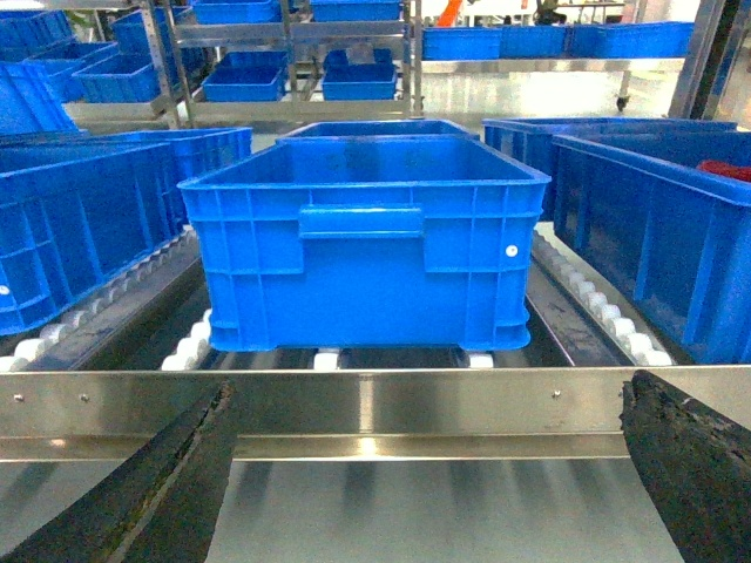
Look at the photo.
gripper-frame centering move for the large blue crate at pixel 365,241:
Left: 0.028 m / down: 0.091 m.
